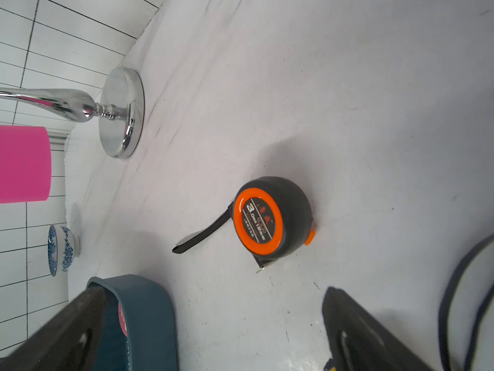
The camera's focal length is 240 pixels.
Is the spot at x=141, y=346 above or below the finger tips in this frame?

Below.

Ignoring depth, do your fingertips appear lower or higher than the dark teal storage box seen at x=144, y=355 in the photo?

Higher.

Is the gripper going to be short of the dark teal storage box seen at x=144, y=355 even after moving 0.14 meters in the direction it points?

No.

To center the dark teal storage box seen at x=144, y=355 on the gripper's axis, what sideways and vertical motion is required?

Left: 0.08 meters, down: 0.20 meters.

